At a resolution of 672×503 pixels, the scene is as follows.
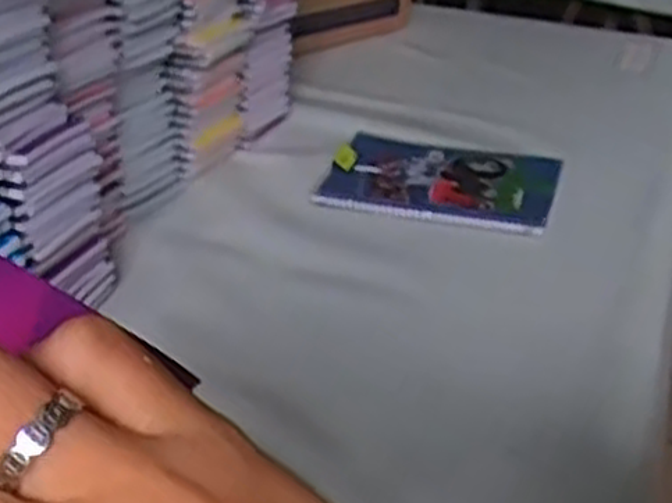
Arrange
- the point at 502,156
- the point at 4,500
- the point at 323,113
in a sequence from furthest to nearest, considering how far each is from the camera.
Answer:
1. the point at 323,113
2. the point at 502,156
3. the point at 4,500

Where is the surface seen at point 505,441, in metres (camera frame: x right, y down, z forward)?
(0.109, 0.122, 0.610)

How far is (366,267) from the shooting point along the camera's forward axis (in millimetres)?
789

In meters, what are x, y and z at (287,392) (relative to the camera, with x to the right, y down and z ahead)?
(-0.032, 0.093, 0.631)

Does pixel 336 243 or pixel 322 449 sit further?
pixel 336 243

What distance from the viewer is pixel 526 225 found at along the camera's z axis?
84.6 cm

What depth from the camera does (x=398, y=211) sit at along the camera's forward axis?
0.871 metres

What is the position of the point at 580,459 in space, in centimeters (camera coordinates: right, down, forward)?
(15.3, 13.0, 59.2)

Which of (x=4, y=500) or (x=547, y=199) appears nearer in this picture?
(x=4, y=500)

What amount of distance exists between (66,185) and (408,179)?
1.206 feet

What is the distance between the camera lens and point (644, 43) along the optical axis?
1.335m

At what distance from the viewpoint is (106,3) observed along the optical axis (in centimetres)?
74.8

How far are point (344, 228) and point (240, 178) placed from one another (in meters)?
0.164

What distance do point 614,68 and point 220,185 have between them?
629 mm

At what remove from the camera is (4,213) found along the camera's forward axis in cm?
62.0

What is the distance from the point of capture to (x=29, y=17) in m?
0.630

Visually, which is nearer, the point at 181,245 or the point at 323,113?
the point at 181,245

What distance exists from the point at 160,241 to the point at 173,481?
68.4 cm

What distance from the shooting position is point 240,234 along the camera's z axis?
0.829 meters

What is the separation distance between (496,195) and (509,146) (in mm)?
132

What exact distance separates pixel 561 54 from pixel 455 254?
1.902 ft

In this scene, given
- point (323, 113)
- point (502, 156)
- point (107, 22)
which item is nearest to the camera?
point (107, 22)

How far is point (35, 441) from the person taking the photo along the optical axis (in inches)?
5.85
